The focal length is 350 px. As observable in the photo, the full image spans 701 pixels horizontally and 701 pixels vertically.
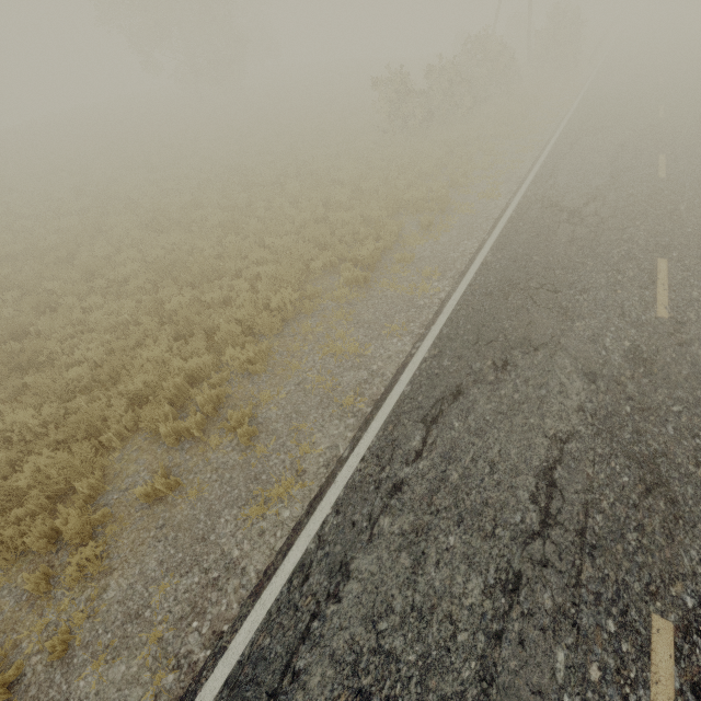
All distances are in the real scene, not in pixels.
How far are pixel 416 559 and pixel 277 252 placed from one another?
9021mm

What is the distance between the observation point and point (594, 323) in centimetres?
654

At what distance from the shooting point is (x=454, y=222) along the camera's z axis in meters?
10.6

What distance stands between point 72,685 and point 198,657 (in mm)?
1380

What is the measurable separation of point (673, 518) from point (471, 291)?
5.05 metres

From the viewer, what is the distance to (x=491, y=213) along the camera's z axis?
424 inches

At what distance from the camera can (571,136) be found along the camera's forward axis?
580 inches

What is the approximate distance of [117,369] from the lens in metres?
6.93

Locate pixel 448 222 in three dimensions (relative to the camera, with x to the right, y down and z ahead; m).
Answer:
(2.98, -3.88, 10.66)

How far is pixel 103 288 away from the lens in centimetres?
986

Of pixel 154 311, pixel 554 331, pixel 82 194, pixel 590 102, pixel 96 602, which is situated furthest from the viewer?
pixel 590 102

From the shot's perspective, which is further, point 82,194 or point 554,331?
point 82,194

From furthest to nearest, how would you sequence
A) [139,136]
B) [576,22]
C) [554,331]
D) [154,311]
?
[576,22] → [139,136] → [154,311] → [554,331]

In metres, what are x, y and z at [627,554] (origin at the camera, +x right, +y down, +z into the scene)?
(3.07, 2.27, 3.89)

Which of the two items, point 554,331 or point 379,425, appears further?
point 554,331

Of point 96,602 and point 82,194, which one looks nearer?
point 96,602

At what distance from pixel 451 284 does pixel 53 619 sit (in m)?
8.70

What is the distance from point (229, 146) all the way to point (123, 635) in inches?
848

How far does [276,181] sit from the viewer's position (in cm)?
1483

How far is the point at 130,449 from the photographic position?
235 inches
